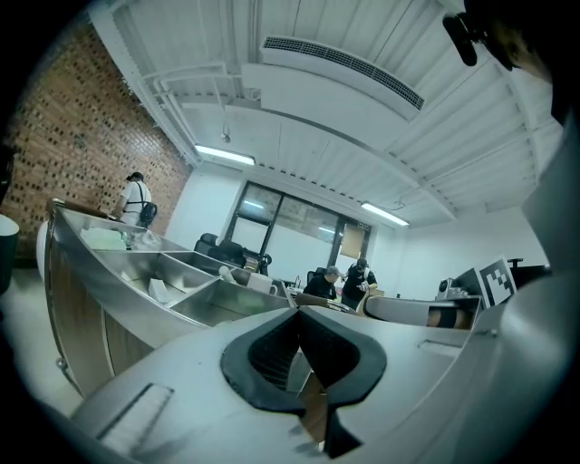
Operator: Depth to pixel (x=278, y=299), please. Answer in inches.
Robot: 13.7 in
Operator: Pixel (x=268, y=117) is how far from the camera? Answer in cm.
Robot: 139.1 cm
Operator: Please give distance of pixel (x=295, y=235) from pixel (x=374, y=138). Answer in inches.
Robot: 95.8 in
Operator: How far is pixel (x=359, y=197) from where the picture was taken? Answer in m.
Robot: 2.808 m
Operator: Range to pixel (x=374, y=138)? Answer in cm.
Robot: 111.4 cm
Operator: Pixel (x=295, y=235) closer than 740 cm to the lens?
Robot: Yes
